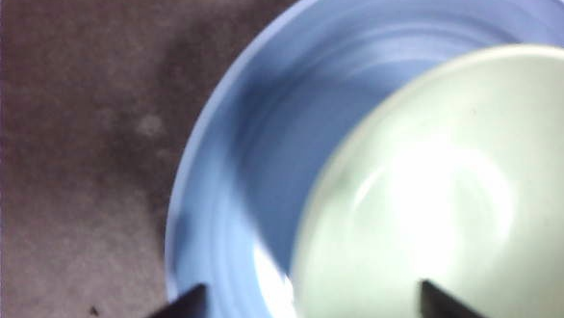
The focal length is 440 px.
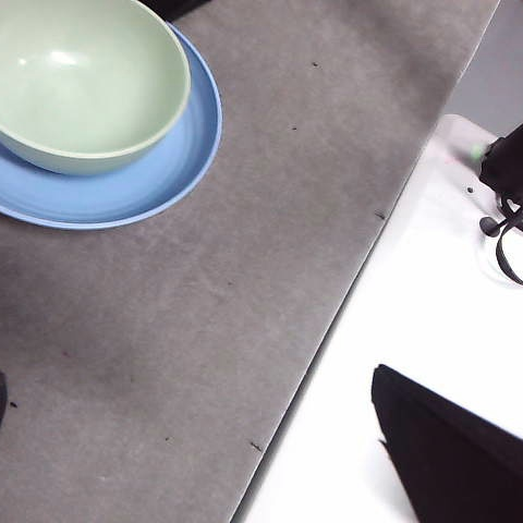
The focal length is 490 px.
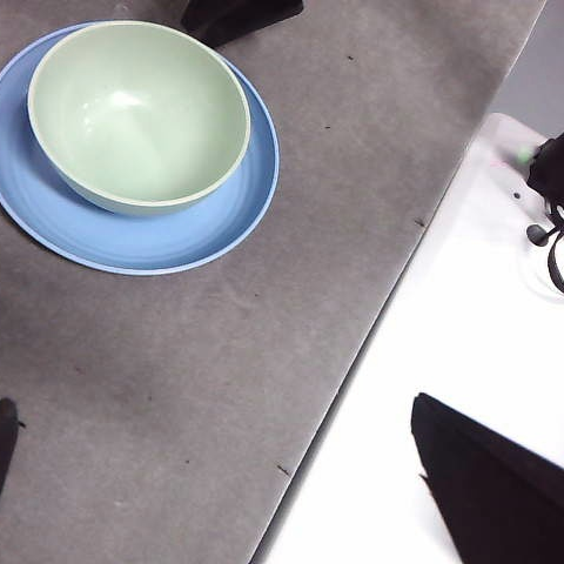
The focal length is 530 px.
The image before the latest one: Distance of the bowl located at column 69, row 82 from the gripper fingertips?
12.9 inches.
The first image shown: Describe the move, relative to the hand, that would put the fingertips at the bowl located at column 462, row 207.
Right: 2.4 inches / up: 0.0 inches / forward: 2.4 inches.
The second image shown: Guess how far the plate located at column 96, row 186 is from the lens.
14.5 inches.
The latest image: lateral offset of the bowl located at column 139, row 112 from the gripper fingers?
Left: 2.3 inches.
